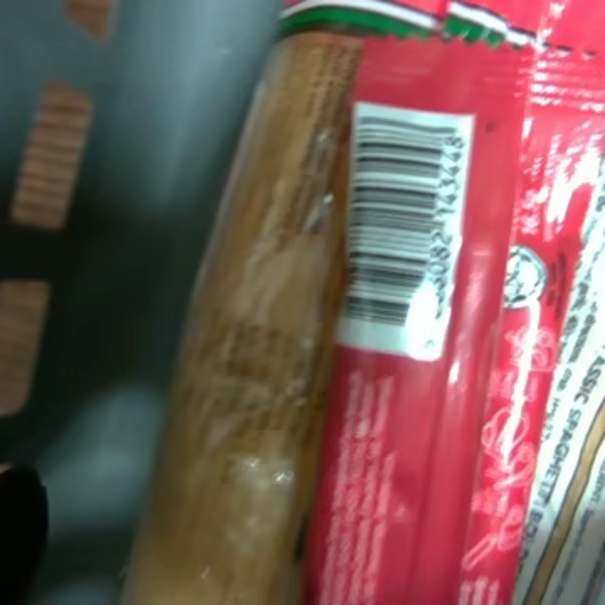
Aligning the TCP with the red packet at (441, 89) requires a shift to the right.
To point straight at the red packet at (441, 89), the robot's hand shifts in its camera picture up.
